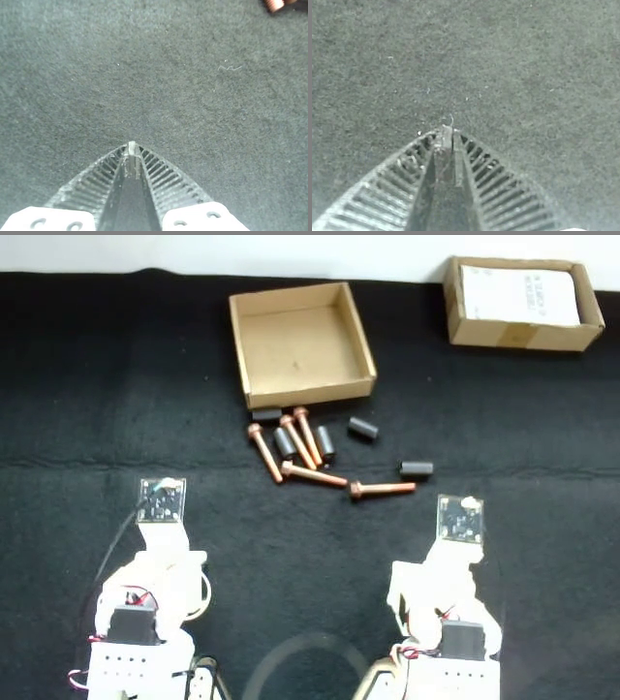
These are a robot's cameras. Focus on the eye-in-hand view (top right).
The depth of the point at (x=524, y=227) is 9 cm.
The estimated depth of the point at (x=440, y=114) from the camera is 14 cm.
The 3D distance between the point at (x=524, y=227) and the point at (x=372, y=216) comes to 4 cm.
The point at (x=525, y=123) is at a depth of 14 cm.
